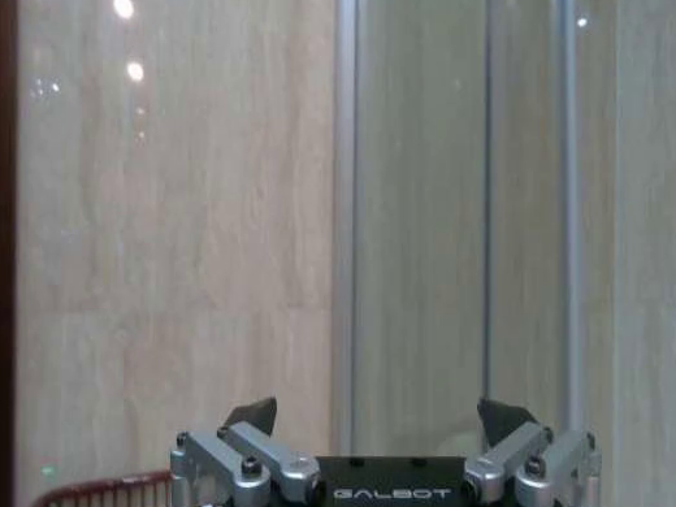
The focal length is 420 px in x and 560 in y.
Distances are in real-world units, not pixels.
d(the point at x=246, y=445, the point at x=632, y=329) = 118 cm.
d(the point at x=130, y=9, the point at x=636, y=401) = 125 cm.
d(the point at x=594, y=44, the point at x=644, y=267) = 45 cm.
the point at x=14, y=0 distance to camera = 60 cm.
the point at x=594, y=44 camera range = 108 cm.
the point at x=246, y=445 distance from viewpoint = 15 cm.
less depth (the point at x=632, y=329 vs the point at x=130, y=9) = The point at x=130, y=9.
lens-to-point at x=644, y=267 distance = 102 cm.
